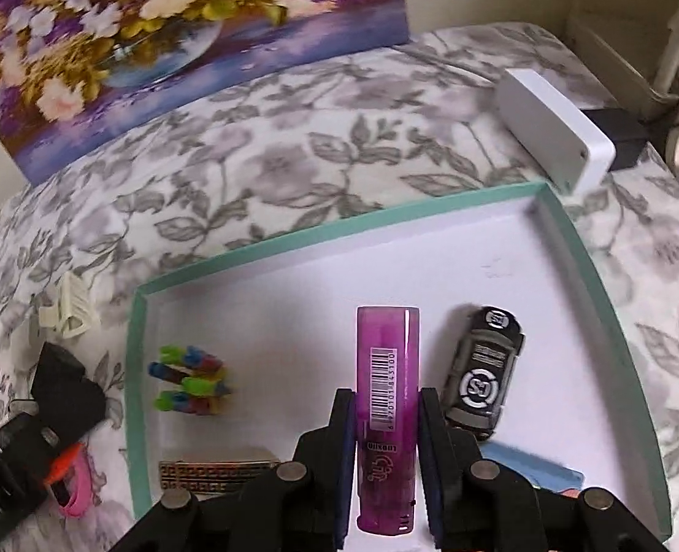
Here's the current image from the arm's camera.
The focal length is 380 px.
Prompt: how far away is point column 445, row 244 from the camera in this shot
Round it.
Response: 23 cm

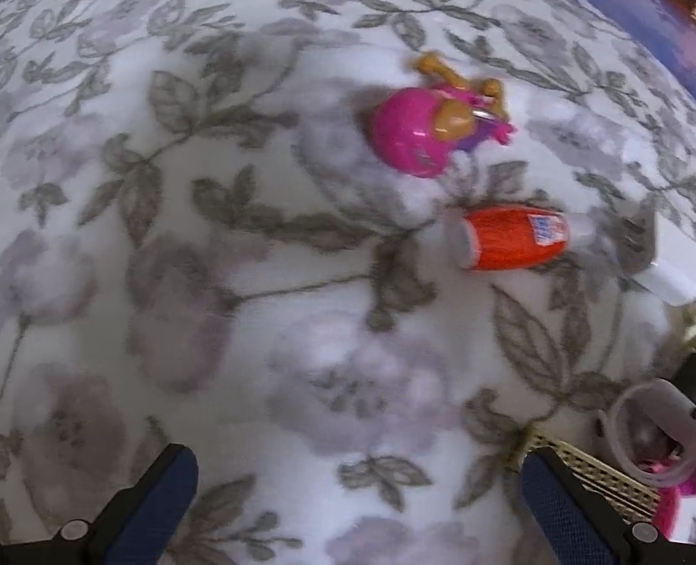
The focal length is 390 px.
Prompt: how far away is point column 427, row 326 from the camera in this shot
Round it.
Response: 15 cm

